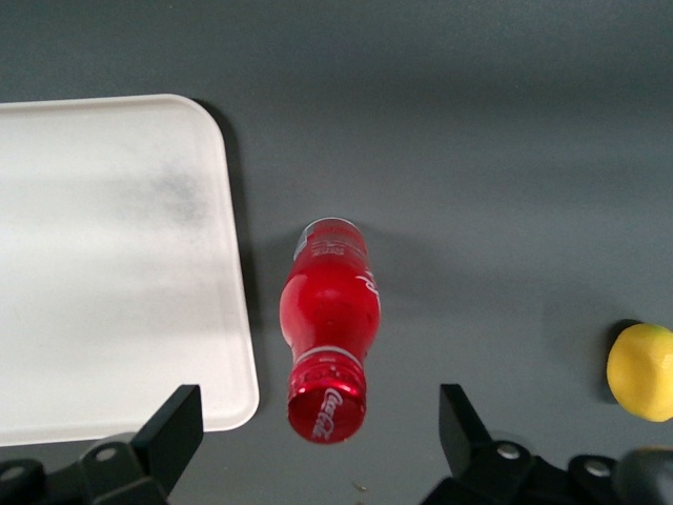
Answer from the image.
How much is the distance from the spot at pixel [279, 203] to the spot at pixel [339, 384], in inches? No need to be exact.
7 in.
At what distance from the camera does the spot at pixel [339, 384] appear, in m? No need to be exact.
0.13 m.
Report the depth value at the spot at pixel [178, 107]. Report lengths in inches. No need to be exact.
11 in.
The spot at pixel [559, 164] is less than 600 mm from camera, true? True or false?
True.
